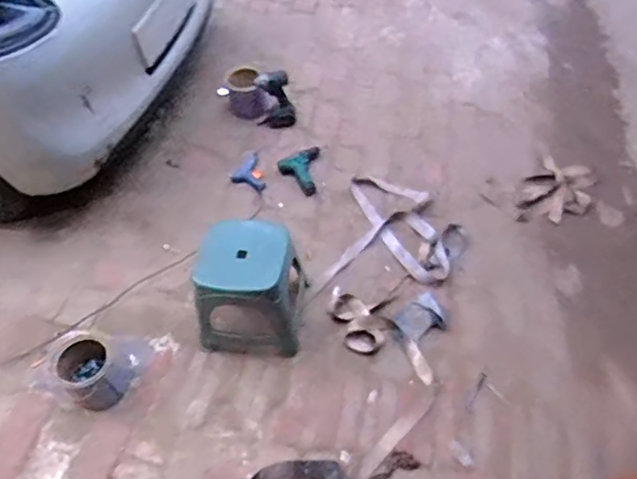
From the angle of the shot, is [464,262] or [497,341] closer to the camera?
[497,341]

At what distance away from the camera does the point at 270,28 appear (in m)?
2.394

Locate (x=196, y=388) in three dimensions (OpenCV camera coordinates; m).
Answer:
(-0.353, 0.444, 1.679)

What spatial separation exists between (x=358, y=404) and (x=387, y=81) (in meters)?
1.383

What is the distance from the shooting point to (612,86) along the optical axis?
234.5cm

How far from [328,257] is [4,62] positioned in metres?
1.027

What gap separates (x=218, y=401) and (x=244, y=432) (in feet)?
0.545

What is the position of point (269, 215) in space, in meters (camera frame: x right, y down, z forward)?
(-0.166, -0.086, 1.972)

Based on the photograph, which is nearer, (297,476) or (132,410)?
(297,476)

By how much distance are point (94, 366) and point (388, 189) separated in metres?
1.106

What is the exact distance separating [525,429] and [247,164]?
129.5 cm

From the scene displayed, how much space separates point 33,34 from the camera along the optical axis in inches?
59.48

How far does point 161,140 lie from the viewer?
221.6 cm

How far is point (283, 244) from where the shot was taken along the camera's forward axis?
4.998ft

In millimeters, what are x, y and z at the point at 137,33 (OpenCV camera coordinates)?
(-541, -628, 1751)

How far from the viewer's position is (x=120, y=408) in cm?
162.4

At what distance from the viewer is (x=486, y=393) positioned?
5.159 feet

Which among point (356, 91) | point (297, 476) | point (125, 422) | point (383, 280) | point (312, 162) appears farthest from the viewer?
point (356, 91)

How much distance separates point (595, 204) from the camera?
1940mm

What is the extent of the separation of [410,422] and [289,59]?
5.164ft

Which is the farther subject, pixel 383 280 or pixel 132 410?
pixel 383 280

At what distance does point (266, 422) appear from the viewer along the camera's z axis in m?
1.548

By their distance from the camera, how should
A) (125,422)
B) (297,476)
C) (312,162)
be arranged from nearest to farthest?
(297,476), (125,422), (312,162)
